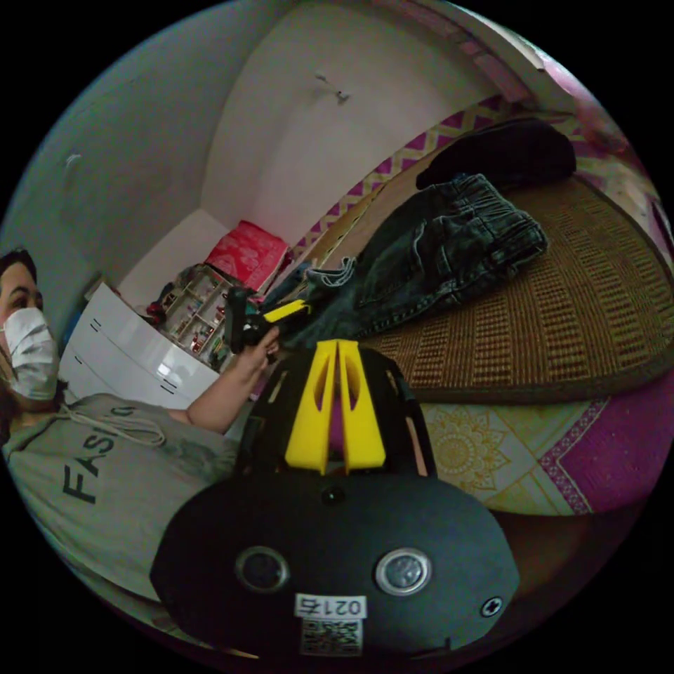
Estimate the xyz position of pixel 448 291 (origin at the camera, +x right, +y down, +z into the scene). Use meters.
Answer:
(0.149, -0.069, 0.233)

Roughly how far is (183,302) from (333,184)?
2.776 m

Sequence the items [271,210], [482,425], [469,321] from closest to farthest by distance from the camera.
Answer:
[482,425], [469,321], [271,210]

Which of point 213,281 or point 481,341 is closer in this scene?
point 481,341

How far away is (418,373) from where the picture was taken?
244 mm

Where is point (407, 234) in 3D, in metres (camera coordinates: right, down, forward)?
(0.165, -0.253, 0.406)

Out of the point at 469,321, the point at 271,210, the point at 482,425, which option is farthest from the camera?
the point at 271,210

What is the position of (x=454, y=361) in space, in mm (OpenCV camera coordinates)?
(141, 22, 212)

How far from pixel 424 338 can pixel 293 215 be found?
9.447 feet

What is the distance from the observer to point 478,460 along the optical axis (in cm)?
13.6

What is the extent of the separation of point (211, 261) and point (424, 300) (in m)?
3.293

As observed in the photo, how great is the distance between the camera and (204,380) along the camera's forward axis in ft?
7.233

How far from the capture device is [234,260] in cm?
267.5

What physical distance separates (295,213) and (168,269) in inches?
87.71

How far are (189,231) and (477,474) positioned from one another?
417.9 cm

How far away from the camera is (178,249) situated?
246.0cm

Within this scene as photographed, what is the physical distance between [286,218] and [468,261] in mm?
2971

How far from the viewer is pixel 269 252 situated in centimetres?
284.7

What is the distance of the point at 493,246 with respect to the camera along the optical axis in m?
0.190

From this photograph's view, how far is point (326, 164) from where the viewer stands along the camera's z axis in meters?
1.637

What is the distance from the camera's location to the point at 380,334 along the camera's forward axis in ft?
1.133

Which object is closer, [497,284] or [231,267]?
[497,284]

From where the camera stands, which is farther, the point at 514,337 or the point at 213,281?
the point at 213,281
